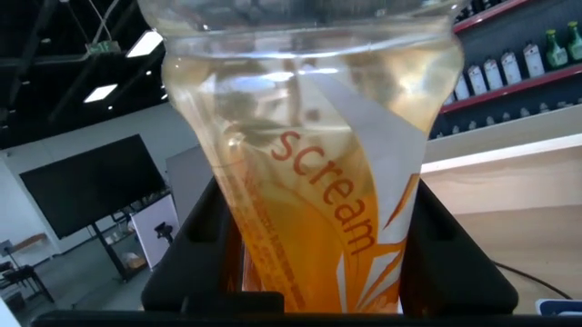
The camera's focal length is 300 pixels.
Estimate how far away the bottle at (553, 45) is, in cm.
166.9
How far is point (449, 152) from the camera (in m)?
0.551
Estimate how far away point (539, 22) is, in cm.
171.3
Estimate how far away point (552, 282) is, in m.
0.405
